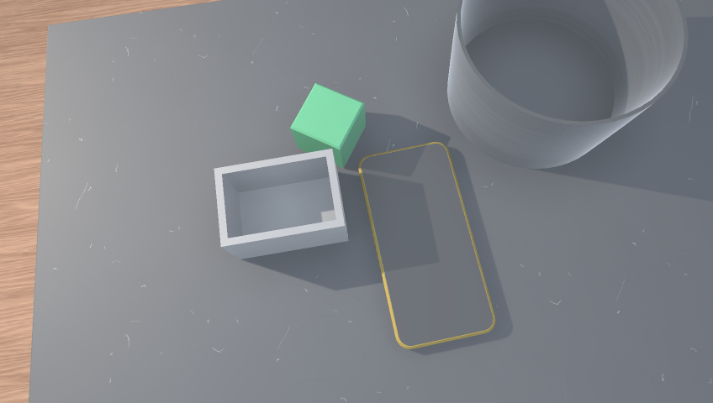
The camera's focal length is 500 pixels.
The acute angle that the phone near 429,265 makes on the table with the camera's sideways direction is 78 deg.
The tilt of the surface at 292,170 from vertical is 0 deg.
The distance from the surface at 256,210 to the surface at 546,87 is 238 millimetres.
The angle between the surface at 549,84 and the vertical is 90 deg.
